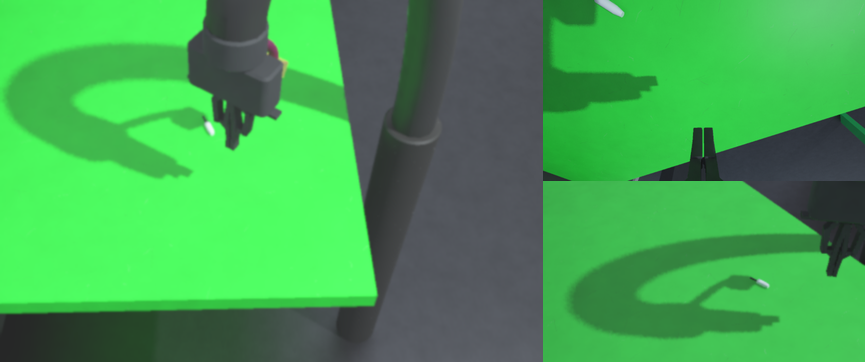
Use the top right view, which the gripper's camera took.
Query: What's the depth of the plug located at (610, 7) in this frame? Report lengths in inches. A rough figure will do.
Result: 5 in
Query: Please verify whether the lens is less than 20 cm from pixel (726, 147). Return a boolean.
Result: false
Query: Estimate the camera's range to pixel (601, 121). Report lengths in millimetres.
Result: 234 mm
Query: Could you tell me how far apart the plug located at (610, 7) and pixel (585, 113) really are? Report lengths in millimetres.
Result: 194 mm
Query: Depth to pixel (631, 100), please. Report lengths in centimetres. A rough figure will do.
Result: 20 cm
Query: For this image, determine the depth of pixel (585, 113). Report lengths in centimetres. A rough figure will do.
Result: 22 cm
